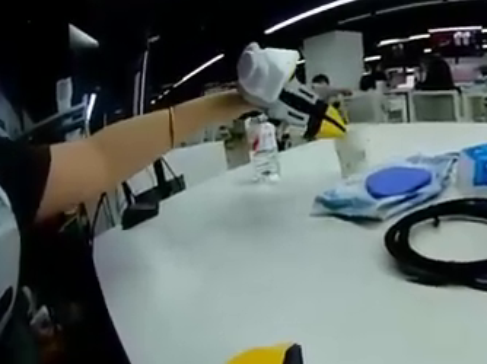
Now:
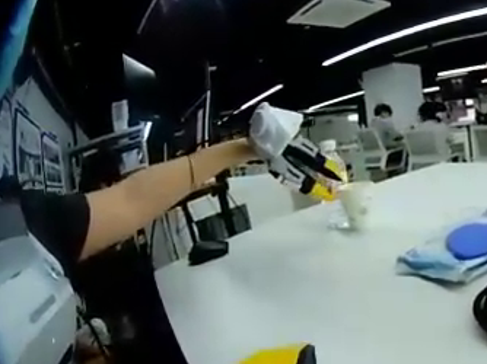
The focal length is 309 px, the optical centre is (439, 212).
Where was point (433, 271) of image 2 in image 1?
[351, 209]
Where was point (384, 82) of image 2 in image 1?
[325, 50]
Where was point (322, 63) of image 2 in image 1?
[264, 30]
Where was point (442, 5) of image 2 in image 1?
out of view
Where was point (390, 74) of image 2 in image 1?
[331, 42]
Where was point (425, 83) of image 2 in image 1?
[366, 52]
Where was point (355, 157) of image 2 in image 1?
hidden
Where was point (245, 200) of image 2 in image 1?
[182, 171]
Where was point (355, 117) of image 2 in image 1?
hidden
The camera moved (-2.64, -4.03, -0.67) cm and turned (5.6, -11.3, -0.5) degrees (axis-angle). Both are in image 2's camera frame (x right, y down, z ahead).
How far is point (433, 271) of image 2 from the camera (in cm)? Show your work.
Same point in image 1: (351, 209)
Lens distortion: small
Without the rotation = (351, 209) rotated by (-5.6, 11.3, 0.5) degrees = (414, 238)
Shift in y = 238 − 271 = -33 px
Pixels from centre = 238 − 212 = 26 px
Depth = (focal length × move down − pixels from centre × move ahead) ÷ shift = (309 × (-4.03) − 26 × (-0.67)) ÷ (-33) = (-1245.27 − (-17.42)) ÷ (-33) = -1227.85 ÷ (-33) = 37.2 cm
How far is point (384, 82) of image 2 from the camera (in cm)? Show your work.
Same point in image 1: (325, 50)
Lens distortion: too large to triangulate
Estimated depth ≈ 495.5 cm
